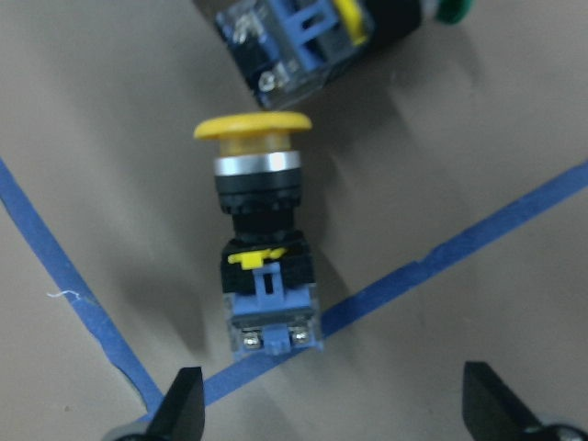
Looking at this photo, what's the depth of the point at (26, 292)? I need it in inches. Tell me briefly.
Maybe 6.5 inches.

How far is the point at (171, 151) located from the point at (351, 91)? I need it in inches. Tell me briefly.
About 2.8 inches, straight-line.

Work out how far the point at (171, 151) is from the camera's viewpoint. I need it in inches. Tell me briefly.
Looks like 6.4 inches.

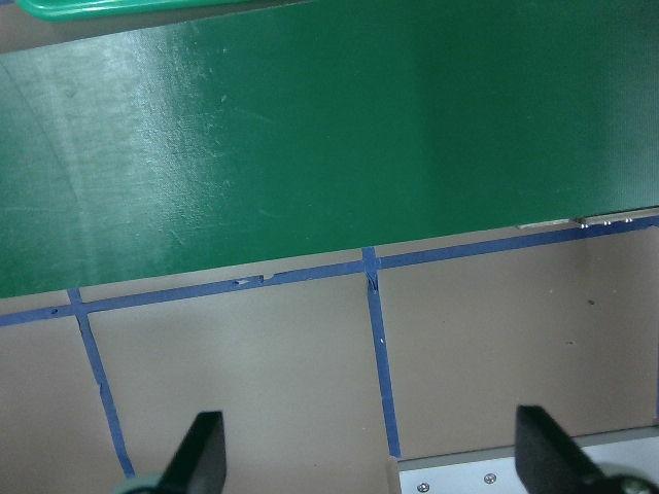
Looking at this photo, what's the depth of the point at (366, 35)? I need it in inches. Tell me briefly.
Maybe 11.0 inches.

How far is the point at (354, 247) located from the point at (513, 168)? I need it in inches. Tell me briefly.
About 4.3 inches, straight-line.

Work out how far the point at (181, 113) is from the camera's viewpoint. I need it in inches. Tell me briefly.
Looks like 11.5 inches.

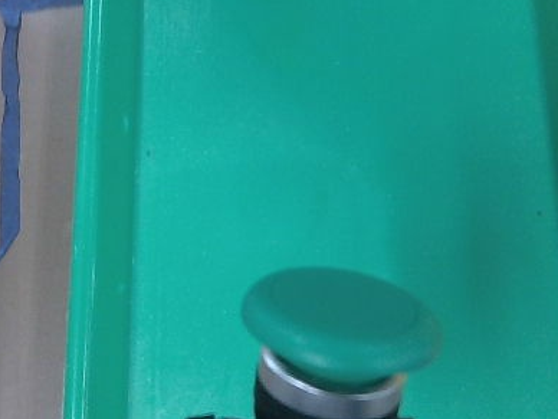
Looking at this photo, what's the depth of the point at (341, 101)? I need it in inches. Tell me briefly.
Maybe 12.8 inches.

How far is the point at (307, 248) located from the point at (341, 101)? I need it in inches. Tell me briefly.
About 2.9 inches, straight-line.

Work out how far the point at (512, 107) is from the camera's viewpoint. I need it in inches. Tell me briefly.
Looks like 12.7 inches.

